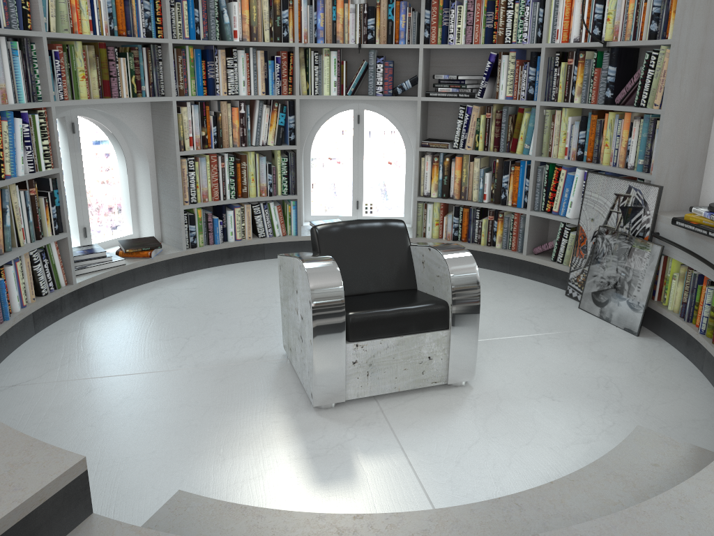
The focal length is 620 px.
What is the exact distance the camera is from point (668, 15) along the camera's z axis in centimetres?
347

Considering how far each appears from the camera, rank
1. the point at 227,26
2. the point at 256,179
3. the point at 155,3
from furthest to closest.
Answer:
the point at 256,179
the point at 227,26
the point at 155,3

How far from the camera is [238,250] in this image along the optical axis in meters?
4.85

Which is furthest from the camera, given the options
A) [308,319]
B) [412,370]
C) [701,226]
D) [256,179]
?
[256,179]

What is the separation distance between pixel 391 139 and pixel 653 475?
2924 cm

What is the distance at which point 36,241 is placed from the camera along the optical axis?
11.7 feet

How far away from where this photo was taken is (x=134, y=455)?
2458 mm

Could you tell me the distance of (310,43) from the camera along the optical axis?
462 centimetres

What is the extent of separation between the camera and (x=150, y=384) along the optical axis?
300 centimetres

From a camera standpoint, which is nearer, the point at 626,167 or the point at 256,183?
the point at 626,167

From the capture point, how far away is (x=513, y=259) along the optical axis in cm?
465

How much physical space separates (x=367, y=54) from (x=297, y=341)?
9.34ft

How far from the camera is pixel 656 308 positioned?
143 inches

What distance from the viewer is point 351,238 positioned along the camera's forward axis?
10.5ft

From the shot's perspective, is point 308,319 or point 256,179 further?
point 256,179

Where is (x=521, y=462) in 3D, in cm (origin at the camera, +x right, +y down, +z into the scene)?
(65, 84, 244)

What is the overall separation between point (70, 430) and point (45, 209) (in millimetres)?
1539

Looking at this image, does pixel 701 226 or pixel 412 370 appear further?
pixel 701 226

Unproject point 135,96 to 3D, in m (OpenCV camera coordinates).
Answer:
(-1.48, -1.02, 4.12)

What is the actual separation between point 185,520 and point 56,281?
237 cm

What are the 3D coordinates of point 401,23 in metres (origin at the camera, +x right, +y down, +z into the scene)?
(0.33, -1.68, 4.59)

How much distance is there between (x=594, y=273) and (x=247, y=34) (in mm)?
2922

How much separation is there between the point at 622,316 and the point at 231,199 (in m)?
2.87
